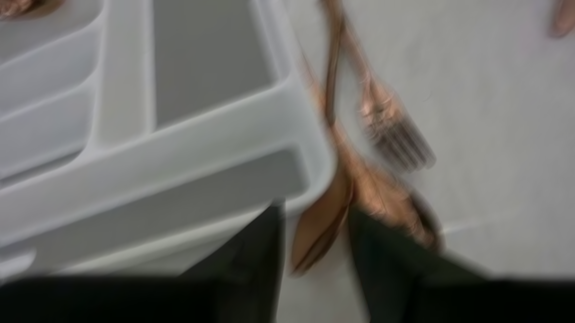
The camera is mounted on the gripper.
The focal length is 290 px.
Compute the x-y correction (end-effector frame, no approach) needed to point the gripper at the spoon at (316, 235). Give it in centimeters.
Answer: 0.2 centimetres to the right, then 2.0 centimetres down
